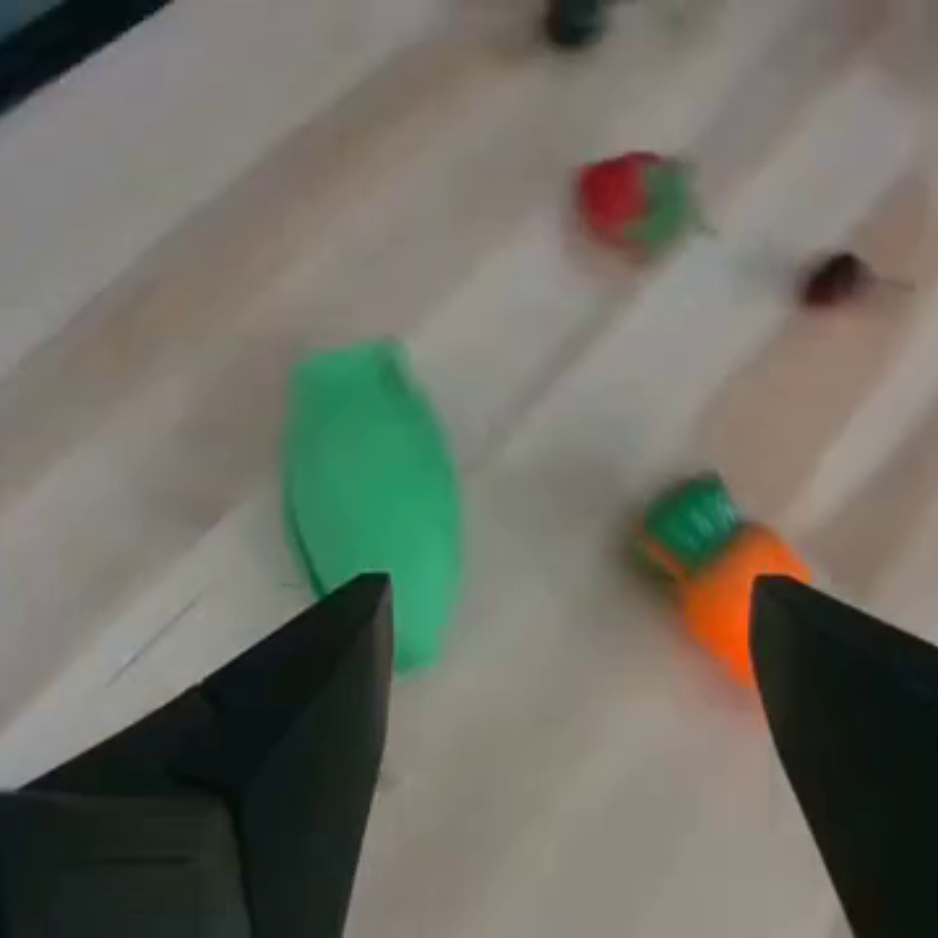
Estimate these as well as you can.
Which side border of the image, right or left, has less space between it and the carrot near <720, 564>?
Right
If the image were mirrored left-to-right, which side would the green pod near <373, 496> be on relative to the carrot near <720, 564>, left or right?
Right
